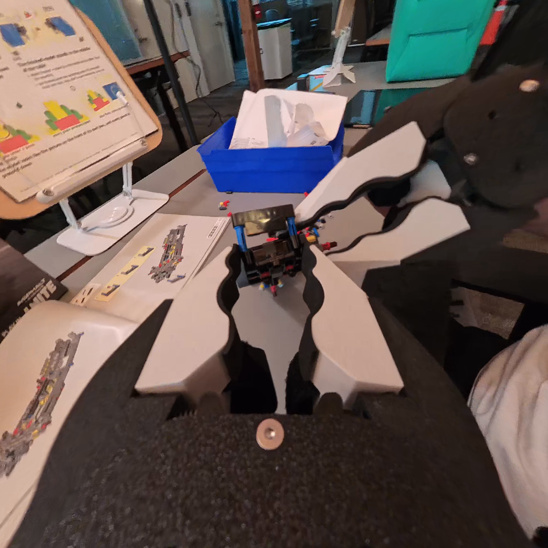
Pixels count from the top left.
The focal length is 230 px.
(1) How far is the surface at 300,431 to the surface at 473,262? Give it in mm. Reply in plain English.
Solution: Between the surface at 300,431 and the surface at 473,262, the distance is 422mm.
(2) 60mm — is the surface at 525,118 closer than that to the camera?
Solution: no
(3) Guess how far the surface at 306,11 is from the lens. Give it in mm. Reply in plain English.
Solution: Relative to the camera, the surface at 306,11 sits at a depth of 4825mm.
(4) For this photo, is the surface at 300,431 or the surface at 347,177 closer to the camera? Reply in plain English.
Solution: Weighing the surface at 300,431 against the surface at 347,177 for camera distance, the nearer is the surface at 300,431.
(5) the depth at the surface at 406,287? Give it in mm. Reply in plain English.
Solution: Seen from the camera, the surface at 406,287 lies at a depth of 296mm.
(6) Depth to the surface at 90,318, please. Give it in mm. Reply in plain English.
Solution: From the lens, the surface at 90,318 is about 329mm away.
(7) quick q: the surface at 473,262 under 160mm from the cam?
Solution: no
